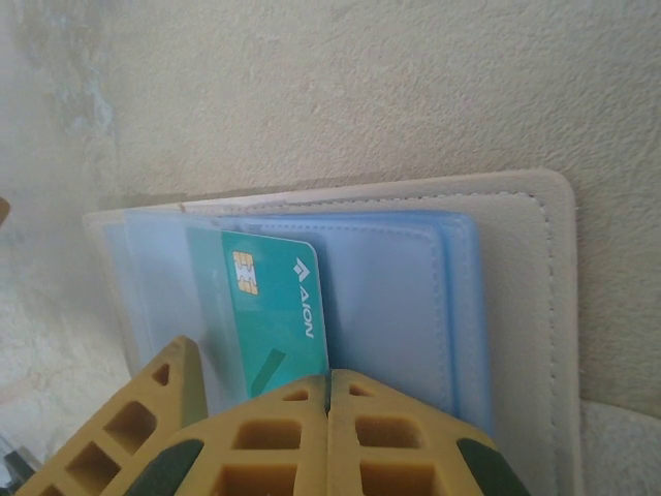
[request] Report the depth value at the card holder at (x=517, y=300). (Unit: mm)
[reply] 73 mm.
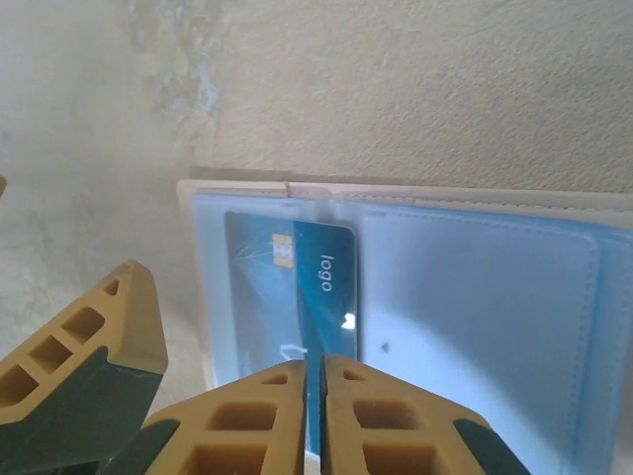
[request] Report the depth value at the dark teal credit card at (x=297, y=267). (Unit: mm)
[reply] 132 mm.
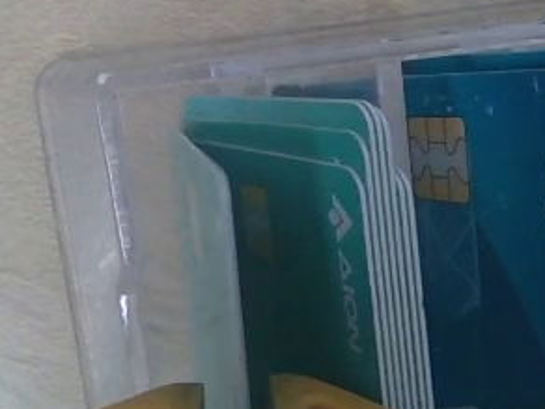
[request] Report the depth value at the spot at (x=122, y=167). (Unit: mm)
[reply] 132 mm.
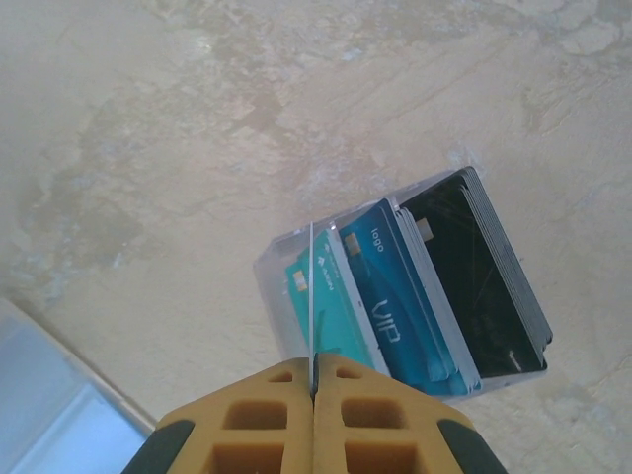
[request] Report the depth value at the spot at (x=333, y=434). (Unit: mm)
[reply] 60 mm.
